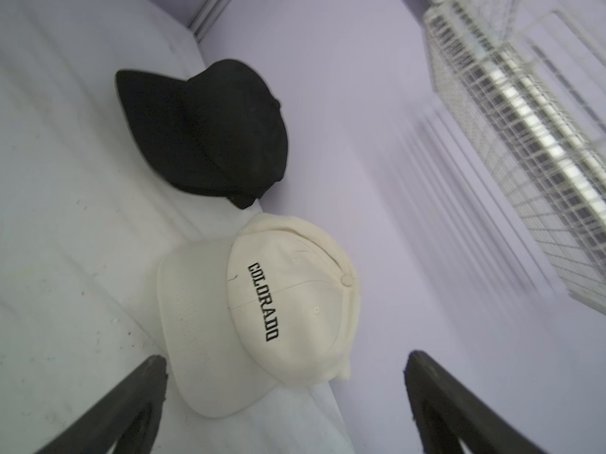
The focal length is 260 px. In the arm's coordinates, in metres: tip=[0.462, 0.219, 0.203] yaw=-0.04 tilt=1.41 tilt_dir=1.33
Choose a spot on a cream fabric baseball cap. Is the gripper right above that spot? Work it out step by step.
Cream fabric baseball cap: at (260, 294)
Going straight down, the gripper lands at: (82, 440)
Gap right in the image ~ 0.088 m
Gap up in the image ~ 0.126 m
Image right, in the arm's axes = (cos(yaw), sin(yaw)) = (cos(-0.04), sin(-0.04)) = (0.999, -0.040)
Image up, in the arm's axes = (-sin(yaw), cos(yaw)) = (0.040, 0.999)
Move = gap right * image right + gap up * image up = 0.088 * (0.999, -0.040) + 0.126 * (0.040, 0.999) = (0.093, 0.122) m
Target = tip + move = (0.462, 0.219) + (0.093, 0.122) = (0.555, 0.341) m
Length of the move = sqrt(0.093**2 + 0.122**2) = 0.153 m
Lined up (within 0.02 m)? 0.153 >= 0.02, so no
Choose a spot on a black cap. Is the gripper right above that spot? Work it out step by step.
Black cap: at (207, 123)
Going straight down, the gripper lands at: (82, 440)
Gap right in the image ~ -0.046 m, after correcting for the viewing angle (in raw pixels, the point is right of the landing spot)
Gap up in the image ~ 0.295 m
Image right, in the arm's axes = (cos(yaw), sin(yaw)) = (cos(-0.04), sin(-0.04)) = (0.999, -0.040)
Image up, in the arm's axes = (-sin(yaw), cos(yaw)) = (0.040, 0.999)
Move = gap right * image right + gap up * image up = -0.046 * (0.999, -0.040) + 0.295 * (0.040, 0.999) = (-0.034, 0.297) m
Target = tip + move = (0.462, 0.219) + (-0.034, 0.297) = (0.428, 0.516) m
Length of the move = sqrt((-0.034)**2 + 0.297**2) = 0.299 m
Lined up (within 0.02 m)? 0.299 >= 0.02, so no
